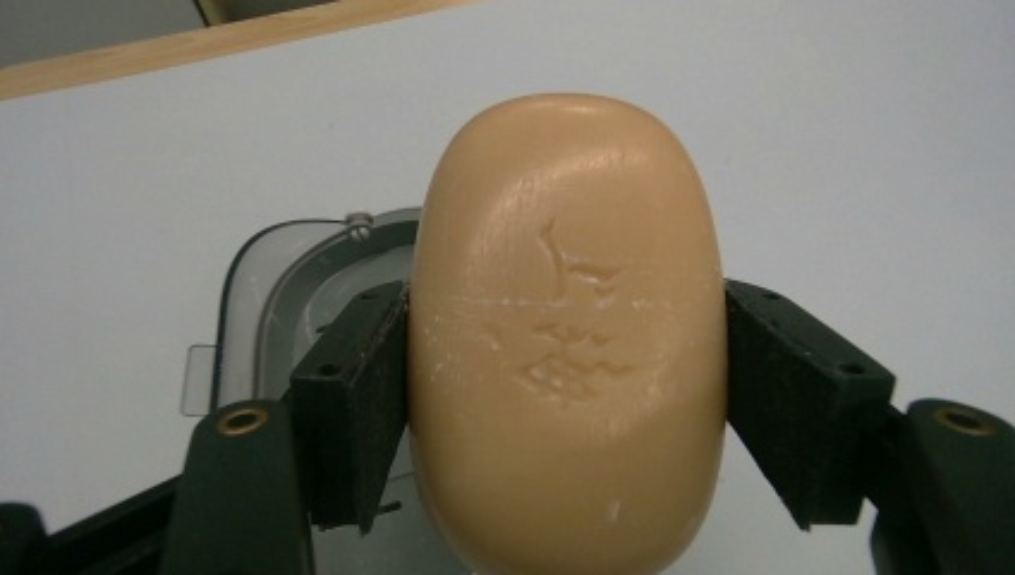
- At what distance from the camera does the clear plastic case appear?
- roughly 18.1 cm
